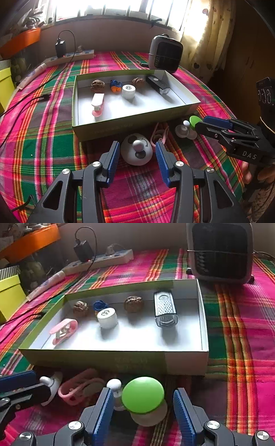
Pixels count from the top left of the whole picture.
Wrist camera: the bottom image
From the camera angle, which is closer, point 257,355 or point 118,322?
point 257,355

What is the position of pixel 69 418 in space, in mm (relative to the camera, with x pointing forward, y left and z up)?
(151, 70, -84)

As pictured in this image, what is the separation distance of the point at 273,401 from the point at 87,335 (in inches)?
9.64

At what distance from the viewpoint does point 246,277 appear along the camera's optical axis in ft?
0.803

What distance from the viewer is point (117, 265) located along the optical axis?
1.555 ft

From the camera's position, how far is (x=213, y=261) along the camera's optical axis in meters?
0.257

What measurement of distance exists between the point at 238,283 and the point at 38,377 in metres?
0.355

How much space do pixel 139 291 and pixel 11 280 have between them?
18.45 inches

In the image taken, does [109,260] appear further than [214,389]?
Yes

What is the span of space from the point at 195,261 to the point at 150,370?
8.58 inches

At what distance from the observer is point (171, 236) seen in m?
0.535

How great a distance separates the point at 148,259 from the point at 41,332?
1.176 feet

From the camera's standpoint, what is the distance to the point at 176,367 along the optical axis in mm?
152

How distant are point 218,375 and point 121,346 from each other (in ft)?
0.386

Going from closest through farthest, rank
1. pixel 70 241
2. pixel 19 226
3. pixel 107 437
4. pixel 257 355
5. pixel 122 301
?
1. pixel 107 437
2. pixel 257 355
3. pixel 122 301
4. pixel 19 226
5. pixel 70 241

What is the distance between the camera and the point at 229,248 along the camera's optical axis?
0.745 feet

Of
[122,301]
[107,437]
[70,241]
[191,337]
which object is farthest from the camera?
[70,241]

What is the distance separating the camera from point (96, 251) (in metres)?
0.633

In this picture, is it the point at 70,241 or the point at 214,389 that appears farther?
the point at 70,241

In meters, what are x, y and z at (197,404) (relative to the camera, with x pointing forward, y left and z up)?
(0.137, -0.053, -0.061)

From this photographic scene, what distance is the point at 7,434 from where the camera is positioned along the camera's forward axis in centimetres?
14.2

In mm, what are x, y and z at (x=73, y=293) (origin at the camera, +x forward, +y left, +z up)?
(299, 118, 77)

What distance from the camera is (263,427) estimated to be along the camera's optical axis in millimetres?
101
